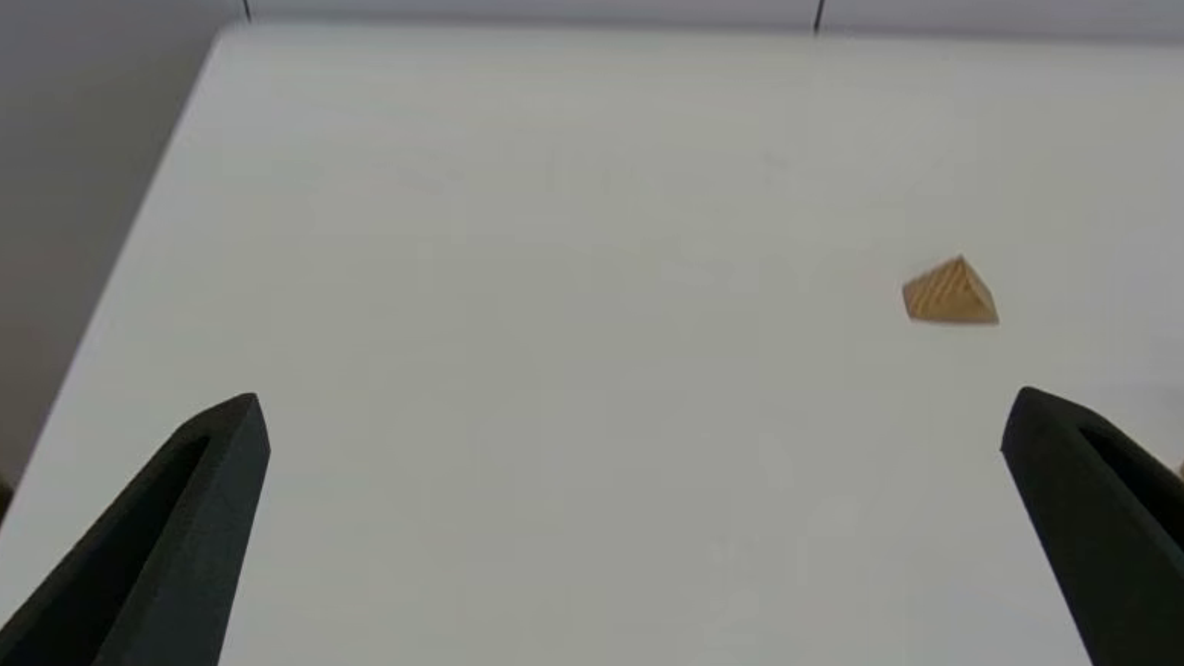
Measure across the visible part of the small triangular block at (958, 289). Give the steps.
Physical span ≈ 4.1 cm
Edge pixels: (904, 289), (988, 289)
Apparent span = 988 − 904 = 84 px
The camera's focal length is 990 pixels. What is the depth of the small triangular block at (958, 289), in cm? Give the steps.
Distance = focal length × physical span ÷ apparent span = 990 × 4.1 ÷ 84 = 48.3 cm
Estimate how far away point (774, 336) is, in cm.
50.2
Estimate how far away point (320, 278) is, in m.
0.521
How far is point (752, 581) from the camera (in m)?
0.416
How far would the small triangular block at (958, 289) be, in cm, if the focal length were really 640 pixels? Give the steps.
Distance = focal length × physical span ÷ apparent span = 640 × 4.1 ÷ 84 = 31.2 cm
